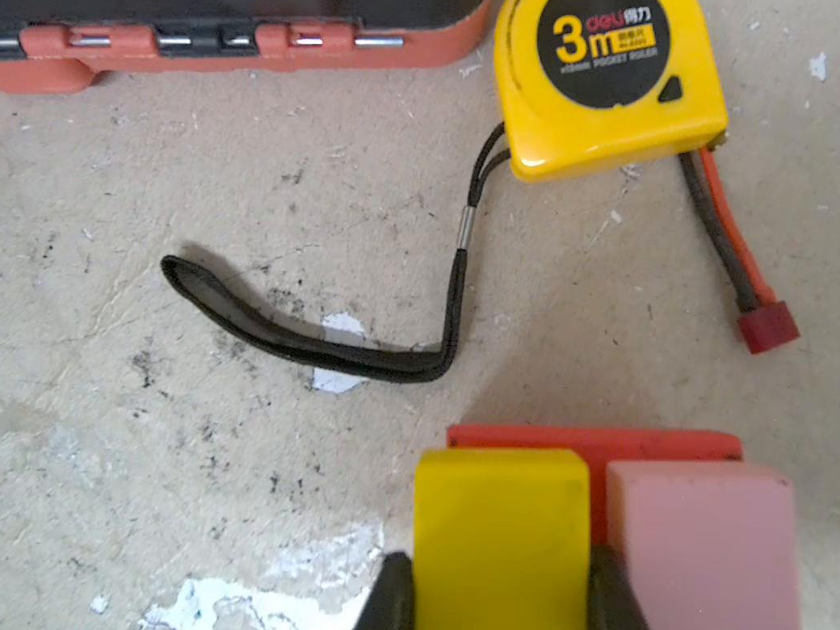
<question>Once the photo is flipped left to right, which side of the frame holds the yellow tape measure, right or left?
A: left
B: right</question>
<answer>A</answer>
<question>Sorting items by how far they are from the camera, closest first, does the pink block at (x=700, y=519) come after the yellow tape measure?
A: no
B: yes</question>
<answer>A</answer>
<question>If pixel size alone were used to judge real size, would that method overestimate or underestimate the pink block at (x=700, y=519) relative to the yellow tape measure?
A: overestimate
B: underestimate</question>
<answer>A</answer>
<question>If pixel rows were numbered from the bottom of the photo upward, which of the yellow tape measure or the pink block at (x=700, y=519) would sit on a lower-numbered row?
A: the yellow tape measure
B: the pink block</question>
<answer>B</answer>
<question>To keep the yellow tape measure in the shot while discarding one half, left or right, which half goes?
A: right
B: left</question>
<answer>B</answer>
